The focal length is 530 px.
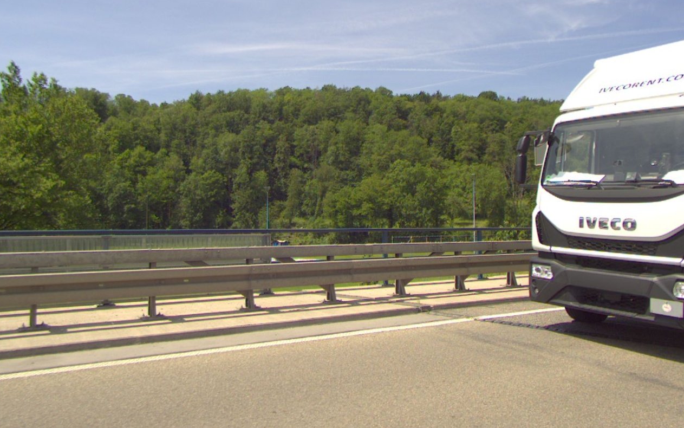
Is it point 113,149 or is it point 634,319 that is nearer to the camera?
point 634,319

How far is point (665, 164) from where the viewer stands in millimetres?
6658

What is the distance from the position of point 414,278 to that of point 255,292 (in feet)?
11.4

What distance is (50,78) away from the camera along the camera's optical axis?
932 inches

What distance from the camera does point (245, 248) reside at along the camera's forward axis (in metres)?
7.08

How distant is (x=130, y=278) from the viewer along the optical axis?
6.02 m

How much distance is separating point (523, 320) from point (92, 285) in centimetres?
537

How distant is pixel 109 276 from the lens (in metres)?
5.85

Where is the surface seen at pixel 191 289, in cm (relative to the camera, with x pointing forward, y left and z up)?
(640, 186, -88)

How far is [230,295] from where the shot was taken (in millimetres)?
7727

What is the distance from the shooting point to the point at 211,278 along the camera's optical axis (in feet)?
21.5

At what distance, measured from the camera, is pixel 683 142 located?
22.9 feet

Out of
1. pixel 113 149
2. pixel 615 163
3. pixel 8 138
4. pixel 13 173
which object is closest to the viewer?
pixel 615 163

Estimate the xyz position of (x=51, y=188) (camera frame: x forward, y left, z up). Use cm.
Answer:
(2085, 1197, 100)

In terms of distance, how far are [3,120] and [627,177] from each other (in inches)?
836

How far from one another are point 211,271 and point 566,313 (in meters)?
4.98

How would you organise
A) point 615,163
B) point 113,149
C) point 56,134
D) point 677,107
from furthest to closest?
point 113,149 → point 56,134 → point 615,163 → point 677,107

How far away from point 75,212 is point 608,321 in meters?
24.4

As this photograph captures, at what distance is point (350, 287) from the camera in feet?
29.3

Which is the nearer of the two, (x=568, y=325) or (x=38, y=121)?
(x=568, y=325)

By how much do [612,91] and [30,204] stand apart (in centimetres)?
2067

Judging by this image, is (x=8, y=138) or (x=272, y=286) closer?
(x=272, y=286)

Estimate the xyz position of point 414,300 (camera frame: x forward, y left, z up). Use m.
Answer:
(7.91, -1.01, -1.21)
